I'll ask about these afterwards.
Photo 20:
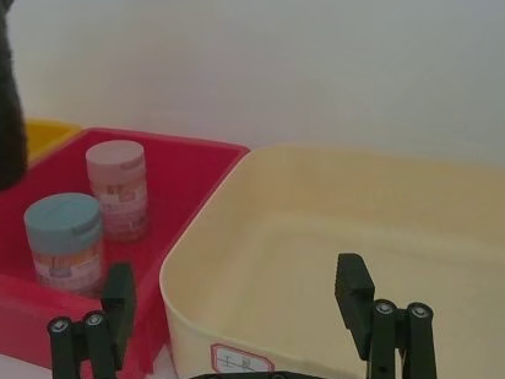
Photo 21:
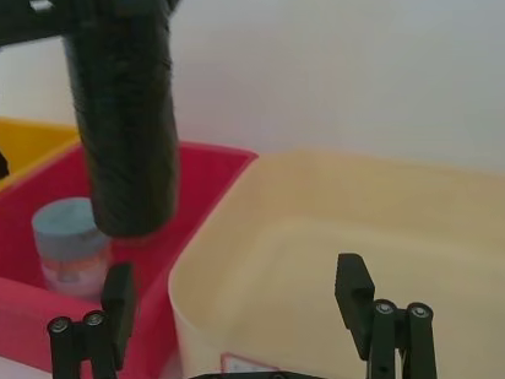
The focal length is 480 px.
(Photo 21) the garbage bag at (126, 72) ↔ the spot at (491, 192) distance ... 33.5 cm
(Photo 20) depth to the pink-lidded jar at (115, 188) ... 39.0 cm
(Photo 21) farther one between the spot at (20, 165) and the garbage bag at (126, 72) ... The spot at (20, 165)
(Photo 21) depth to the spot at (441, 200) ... 42.1 cm
